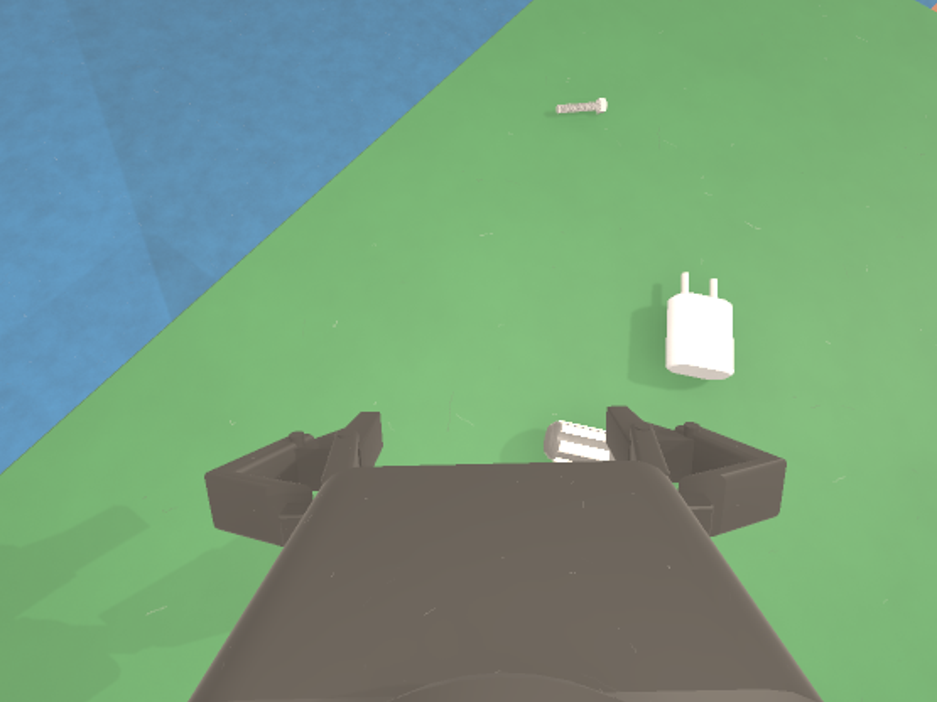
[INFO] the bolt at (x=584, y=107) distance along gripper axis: 217 mm
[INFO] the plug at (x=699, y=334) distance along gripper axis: 106 mm
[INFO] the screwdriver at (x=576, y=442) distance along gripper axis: 65 mm
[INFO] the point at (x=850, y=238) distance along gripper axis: 188 mm
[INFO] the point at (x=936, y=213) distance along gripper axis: 211 mm
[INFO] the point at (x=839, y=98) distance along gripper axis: 268 mm
